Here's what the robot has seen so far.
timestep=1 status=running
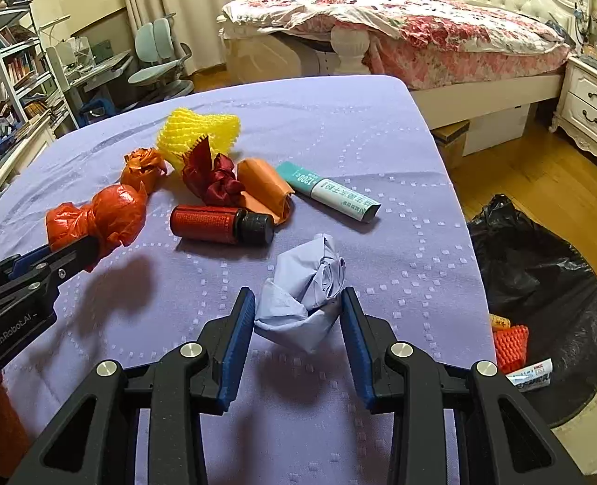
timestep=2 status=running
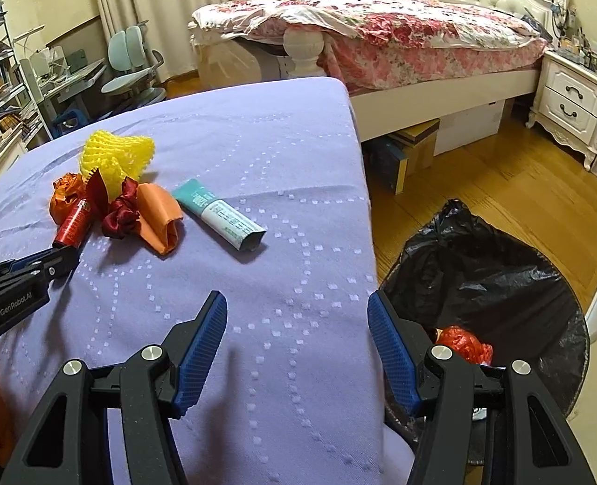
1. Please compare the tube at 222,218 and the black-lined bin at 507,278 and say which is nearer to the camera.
The tube.
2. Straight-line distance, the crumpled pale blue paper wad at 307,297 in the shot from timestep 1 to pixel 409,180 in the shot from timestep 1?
136 mm.
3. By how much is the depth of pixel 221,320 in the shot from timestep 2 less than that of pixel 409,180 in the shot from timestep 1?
89 mm.
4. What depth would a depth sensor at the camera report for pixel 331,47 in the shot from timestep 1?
576 mm.
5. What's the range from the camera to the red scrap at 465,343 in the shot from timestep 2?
258 mm.
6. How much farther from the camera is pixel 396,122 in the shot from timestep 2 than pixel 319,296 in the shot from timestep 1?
749 mm.
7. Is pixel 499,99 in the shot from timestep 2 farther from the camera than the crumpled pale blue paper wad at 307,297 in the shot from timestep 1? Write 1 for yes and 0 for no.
1
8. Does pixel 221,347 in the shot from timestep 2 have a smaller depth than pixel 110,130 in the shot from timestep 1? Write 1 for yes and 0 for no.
1
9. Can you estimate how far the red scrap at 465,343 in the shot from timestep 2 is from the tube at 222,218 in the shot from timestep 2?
272 mm.
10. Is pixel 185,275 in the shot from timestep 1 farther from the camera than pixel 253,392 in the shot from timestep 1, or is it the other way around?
Pixel 185,275 in the shot from timestep 1.
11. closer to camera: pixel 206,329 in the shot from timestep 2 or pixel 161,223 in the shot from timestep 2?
Pixel 206,329 in the shot from timestep 2.
